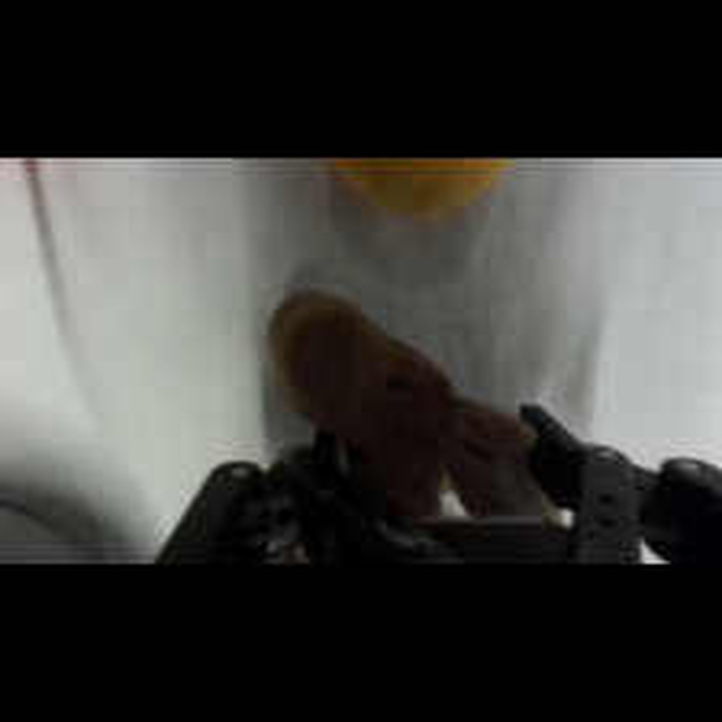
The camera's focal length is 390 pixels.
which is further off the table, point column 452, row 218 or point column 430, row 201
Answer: Point column 430, row 201.
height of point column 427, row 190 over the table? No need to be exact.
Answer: 4 cm.
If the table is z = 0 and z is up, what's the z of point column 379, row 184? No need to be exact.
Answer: 3 cm.
